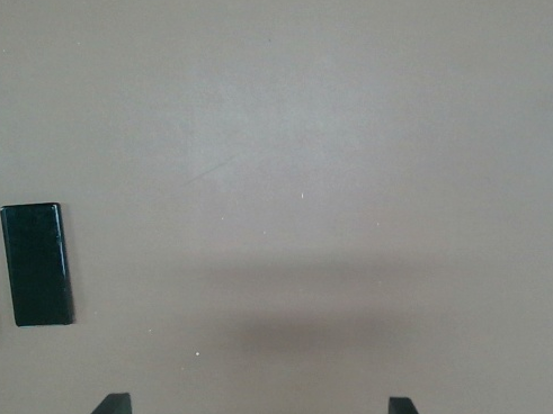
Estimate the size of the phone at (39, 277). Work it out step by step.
Actual size ≈ 15.4 cm
Edge pixels: (30, 205), (45, 324)
Size in the image = √((45 - 30)² + (324 - 205)²) = 120 px
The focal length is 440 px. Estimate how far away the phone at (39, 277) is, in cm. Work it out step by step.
Distance from the camera = focal length · actual size / size in the image = 440 · 15.4 / 120 = 56.5 cm
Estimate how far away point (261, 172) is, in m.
0.542
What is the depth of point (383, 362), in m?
0.576
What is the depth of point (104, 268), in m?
0.557
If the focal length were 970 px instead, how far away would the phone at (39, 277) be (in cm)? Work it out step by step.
Distance from the camera = focal length · actual size / size in the image = 970 · 15.4 / 120 = 124.5 cm
